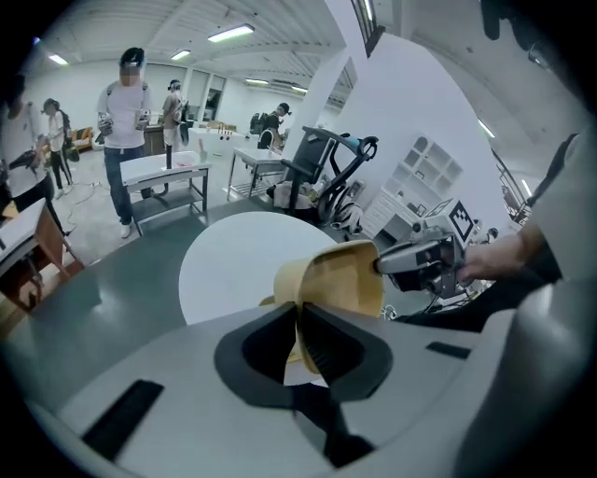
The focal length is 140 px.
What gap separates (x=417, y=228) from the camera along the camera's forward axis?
23.0 cm

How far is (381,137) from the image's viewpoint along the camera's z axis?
72.87 inches

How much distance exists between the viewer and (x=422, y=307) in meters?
1.439

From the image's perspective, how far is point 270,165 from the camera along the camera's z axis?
164.7cm

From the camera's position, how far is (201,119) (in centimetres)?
400.7

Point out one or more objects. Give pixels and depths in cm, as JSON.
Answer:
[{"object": "thin tan container wall", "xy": [341, 280], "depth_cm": 17.7}]

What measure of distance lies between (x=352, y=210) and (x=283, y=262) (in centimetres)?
173.2

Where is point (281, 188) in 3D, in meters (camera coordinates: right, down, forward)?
(-0.123, -0.372, 1.029)

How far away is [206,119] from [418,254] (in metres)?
7.621

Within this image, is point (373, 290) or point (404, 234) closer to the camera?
point (373, 290)

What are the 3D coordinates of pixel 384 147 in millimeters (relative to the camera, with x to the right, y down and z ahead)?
(1440, -1474, 1879)

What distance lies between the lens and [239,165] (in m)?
2.916

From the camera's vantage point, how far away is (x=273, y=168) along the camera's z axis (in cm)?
174.3

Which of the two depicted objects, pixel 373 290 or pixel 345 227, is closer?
pixel 373 290

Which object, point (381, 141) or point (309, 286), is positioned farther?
point (381, 141)

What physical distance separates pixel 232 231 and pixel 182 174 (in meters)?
0.947

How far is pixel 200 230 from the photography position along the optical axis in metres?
1.111

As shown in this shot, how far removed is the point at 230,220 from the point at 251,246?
0.372 feet
